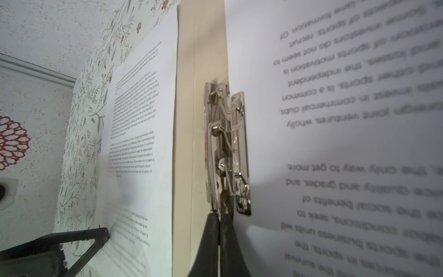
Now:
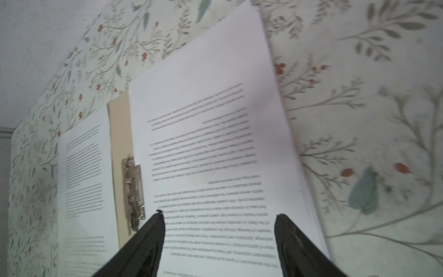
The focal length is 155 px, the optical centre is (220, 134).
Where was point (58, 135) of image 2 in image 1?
[109, 80]
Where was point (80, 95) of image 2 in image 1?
[139, 24]
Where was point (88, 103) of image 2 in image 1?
[148, 30]
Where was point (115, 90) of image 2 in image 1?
out of view
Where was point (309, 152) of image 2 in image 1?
out of view
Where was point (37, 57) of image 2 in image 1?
out of view
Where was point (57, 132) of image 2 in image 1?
[108, 77]
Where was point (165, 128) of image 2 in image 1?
[339, 36]
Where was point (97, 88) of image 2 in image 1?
[163, 7]
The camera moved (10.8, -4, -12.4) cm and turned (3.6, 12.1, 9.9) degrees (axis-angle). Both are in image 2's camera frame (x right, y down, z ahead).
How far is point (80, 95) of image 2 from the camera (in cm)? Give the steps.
Match in image 1: (139, 24)
Lens distortion: small, but non-square pixels can throw off triangulation
Estimated depth ≈ 34.7 cm
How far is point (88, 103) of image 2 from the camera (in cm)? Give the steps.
Match in image 1: (148, 30)
Lens distortion: small, but non-square pixels can throw off triangulation
Estimated depth ≈ 32.6 cm
